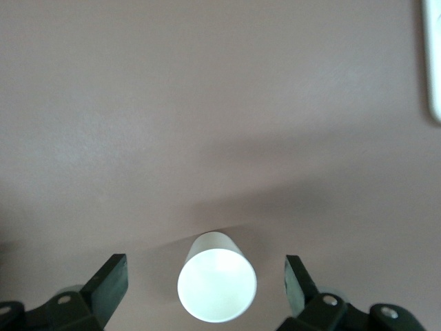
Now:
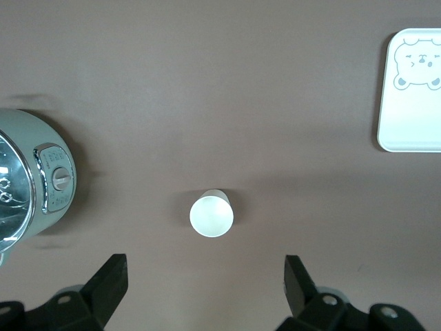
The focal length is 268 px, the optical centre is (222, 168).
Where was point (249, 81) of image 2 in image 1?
[233, 54]
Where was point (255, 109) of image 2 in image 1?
[251, 95]
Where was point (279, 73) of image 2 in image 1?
[276, 36]
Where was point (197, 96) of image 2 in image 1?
[156, 90]
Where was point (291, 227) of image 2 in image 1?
[336, 265]
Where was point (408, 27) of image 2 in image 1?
out of view
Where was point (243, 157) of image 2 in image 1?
[245, 173]
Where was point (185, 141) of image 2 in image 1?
[149, 163]
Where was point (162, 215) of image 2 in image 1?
[133, 291]
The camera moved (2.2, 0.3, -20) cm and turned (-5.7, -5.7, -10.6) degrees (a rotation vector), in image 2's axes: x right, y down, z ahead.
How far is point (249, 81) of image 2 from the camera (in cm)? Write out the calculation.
Match in image 1: (233, 54)
Lens distortion: small
Without the rotation = (233, 54) rotated by (5.7, 5.7, 10.6) degrees = (286, 26)
Shift in y = 26 − 81 = -55 px
Pixels from centre = 26 − 168 = -142 px
Depth = (focal length × move down − pixels from centre × move ahead) / shift = (268 × 0.3 − (-142) × (-20)) / (-55) = (80.4 − 2840) / (-55) = -2759.6 / (-55) = 50.2 cm
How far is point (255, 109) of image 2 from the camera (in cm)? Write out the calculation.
Match in image 1: (251, 95)
Lens distortion: small
Without the rotation = (251, 95) rotated by (5.7, 5.7, 10.6) degrees = (296, 73)
Shift in x = 296 − 255 = 41 px
Pixels from centre = 296 − 222 = 74 px
Depth = (focal length × move right − pixels from centre × move ahead) / shift = (268 × 2.2 − 74 × (-20)) / 41 = (589.6 − (-1480)) / 41 = 2069.6 / 41 = 50.5 cm
